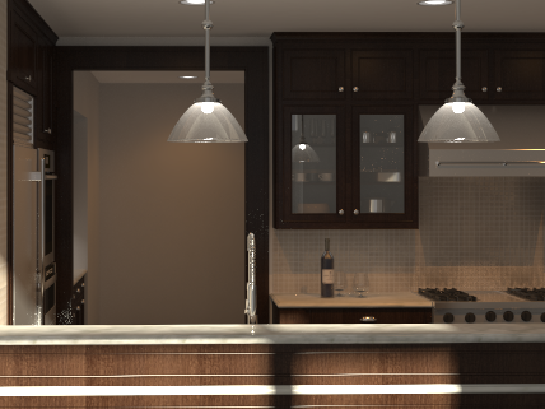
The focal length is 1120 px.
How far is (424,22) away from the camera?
6732mm

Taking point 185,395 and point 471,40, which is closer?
point 185,395

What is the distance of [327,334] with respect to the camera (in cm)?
415

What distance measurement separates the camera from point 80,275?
8.75m

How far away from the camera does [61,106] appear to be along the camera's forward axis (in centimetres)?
730

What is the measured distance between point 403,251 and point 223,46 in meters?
1.80

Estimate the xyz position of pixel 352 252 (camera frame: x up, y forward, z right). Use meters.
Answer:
(-0.32, 7.49, 0.52)

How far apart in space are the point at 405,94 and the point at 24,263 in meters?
2.74

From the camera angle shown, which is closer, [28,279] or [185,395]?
[185,395]

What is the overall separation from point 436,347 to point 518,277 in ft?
11.7

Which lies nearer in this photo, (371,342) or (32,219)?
(371,342)

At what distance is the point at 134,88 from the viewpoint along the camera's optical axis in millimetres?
10851

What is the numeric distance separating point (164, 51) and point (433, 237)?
2.16 metres

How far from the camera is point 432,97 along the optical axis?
721cm

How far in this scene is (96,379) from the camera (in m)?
4.08

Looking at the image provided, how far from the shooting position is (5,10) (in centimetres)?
513

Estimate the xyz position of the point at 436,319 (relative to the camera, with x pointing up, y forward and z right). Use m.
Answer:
(-0.69, 6.88, 0.98)

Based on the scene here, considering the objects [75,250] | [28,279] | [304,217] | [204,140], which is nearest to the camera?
[204,140]

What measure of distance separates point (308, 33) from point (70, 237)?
2.04 metres

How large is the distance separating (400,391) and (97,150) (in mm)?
6755

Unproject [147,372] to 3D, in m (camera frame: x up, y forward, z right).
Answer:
(-0.61, 4.10, -0.46)

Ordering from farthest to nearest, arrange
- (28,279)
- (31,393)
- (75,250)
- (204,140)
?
1. (75,250)
2. (28,279)
3. (204,140)
4. (31,393)

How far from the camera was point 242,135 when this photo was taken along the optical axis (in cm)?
431
